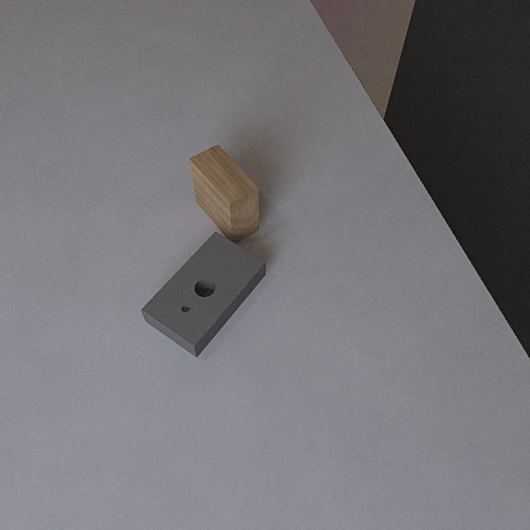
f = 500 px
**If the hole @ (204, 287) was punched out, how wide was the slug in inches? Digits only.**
0.7

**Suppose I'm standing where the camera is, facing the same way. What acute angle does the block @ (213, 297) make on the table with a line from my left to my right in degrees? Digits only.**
55

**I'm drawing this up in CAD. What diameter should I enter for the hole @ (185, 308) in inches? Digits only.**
0.3

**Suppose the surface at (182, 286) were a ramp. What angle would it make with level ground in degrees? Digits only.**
0

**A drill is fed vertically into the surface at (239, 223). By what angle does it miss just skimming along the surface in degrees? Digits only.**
0

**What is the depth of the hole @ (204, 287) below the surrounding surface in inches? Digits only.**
0.7

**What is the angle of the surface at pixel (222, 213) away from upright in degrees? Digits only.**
0

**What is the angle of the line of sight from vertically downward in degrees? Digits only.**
33

